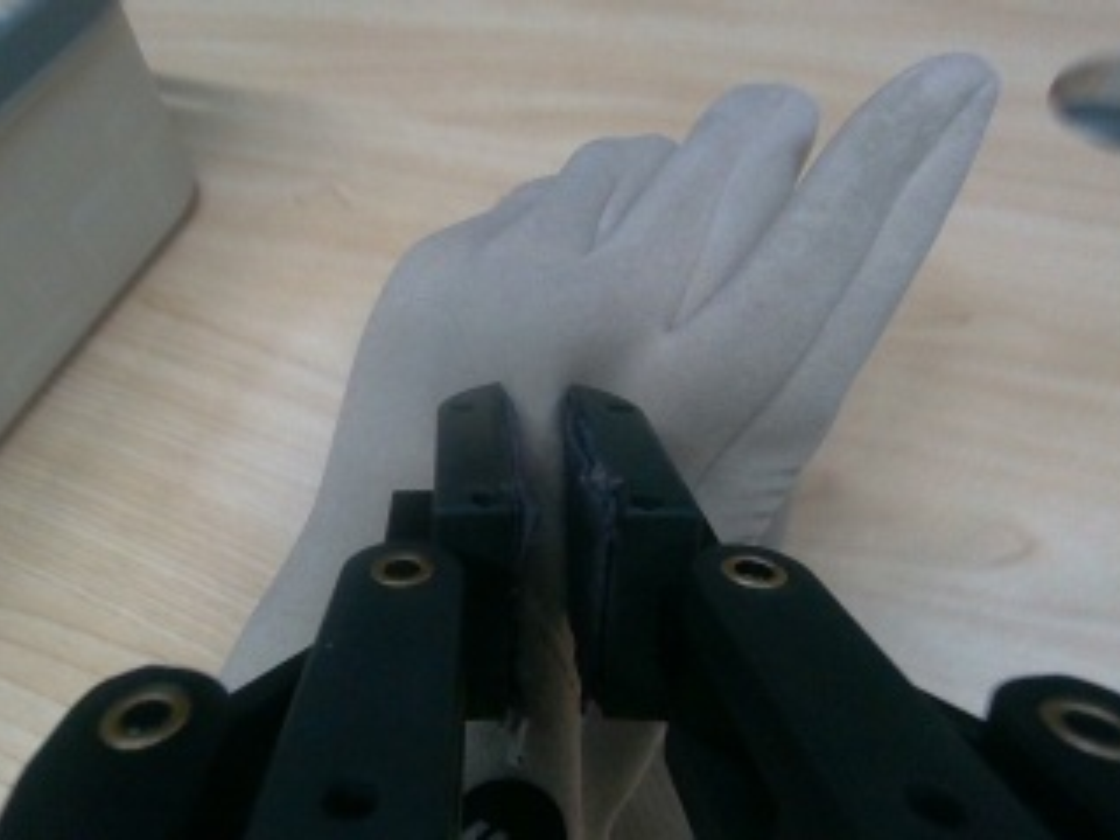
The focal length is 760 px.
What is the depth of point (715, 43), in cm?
28.6
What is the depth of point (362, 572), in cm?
7.1
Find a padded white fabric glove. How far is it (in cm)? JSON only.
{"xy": [677, 278], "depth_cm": 13.3}
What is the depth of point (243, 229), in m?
0.26
